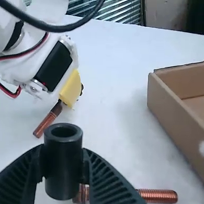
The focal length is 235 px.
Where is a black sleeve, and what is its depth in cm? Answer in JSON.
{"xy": [64, 158], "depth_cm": 11.6}
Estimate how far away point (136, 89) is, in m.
0.296
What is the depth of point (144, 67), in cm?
34.3
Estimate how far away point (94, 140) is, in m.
0.231
